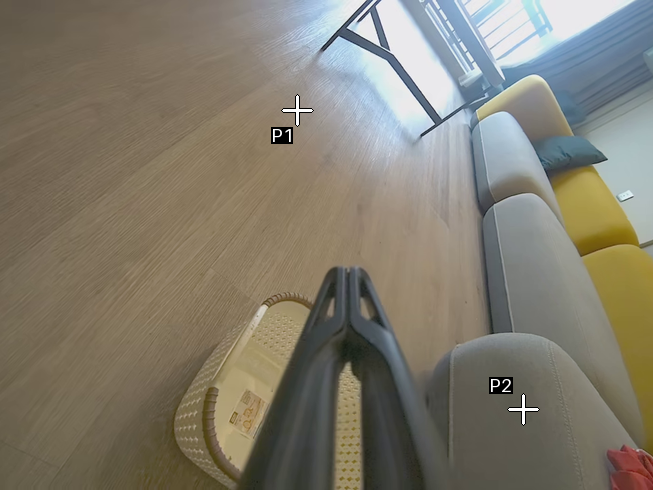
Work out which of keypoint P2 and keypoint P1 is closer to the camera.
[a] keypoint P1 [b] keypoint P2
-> b
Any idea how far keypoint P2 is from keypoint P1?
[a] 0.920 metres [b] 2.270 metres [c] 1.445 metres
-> a
